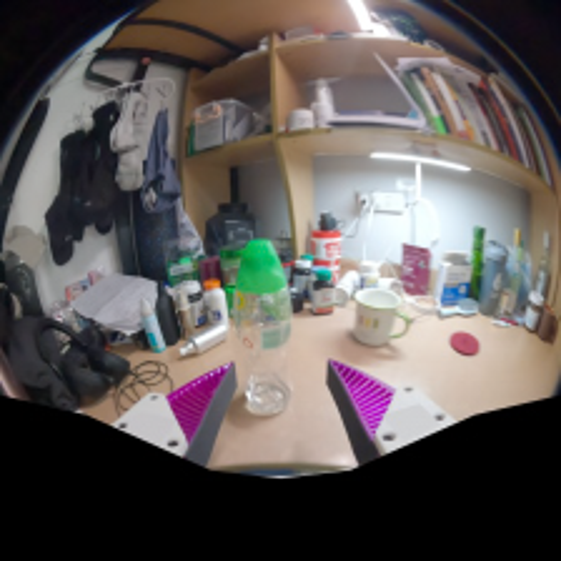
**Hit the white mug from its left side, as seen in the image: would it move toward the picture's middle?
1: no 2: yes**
1

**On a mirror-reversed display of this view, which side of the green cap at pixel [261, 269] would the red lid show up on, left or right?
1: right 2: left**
2

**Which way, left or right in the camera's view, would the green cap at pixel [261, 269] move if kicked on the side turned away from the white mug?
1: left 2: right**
2

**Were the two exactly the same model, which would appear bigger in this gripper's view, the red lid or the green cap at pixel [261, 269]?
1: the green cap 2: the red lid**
1

